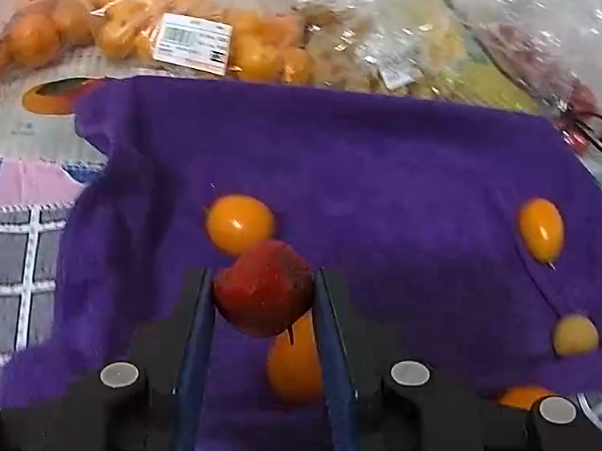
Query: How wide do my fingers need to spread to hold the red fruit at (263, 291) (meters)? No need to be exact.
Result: 0.02 m
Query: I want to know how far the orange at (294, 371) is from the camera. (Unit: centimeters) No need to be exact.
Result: 18 cm
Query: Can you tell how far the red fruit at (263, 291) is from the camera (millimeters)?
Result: 106 mm
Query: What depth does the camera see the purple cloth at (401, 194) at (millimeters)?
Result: 306 mm
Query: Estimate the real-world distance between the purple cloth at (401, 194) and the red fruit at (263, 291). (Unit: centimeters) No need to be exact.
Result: 22 cm
